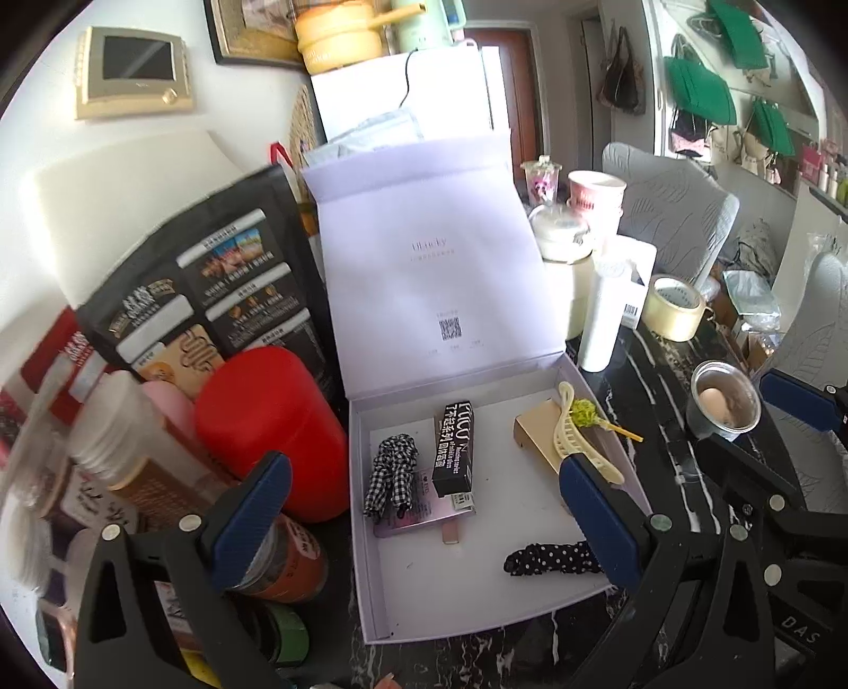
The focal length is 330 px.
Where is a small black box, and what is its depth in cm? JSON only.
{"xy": [451, 469], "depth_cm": 22.8}
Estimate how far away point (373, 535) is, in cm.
24.9
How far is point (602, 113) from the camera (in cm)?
174.3
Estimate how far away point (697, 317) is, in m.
0.329
